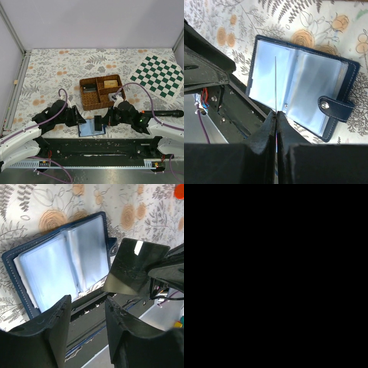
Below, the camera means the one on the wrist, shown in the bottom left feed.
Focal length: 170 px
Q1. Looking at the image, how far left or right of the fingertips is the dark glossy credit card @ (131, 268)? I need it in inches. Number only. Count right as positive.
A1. 2.0

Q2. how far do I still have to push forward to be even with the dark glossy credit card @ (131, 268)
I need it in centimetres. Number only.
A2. 5.1

